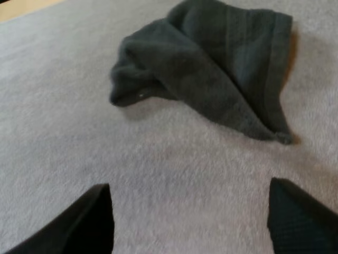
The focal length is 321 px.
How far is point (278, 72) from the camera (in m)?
0.35
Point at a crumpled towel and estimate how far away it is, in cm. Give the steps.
Position in the image: (211, 79)
Edge pixels: (119, 48), (283, 78)
Size in pixels = sqrt((283 - 119)^2 + (78 - 48)^2) = 167 px
Actual size: about 19.8 cm
Distance = focal length * actual size / size in pixels = 321 * 19.8 / 167 = 38.1 cm
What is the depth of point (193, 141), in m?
0.36
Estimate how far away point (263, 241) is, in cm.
28.9
